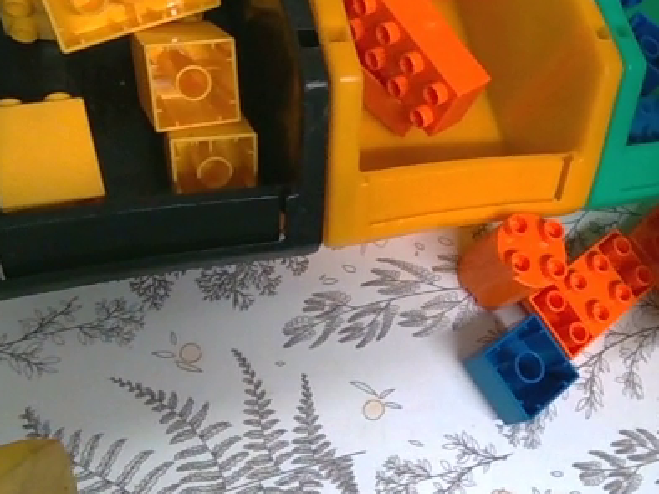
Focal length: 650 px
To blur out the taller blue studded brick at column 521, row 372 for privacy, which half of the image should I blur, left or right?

right

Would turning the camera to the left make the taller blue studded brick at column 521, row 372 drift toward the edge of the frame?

yes

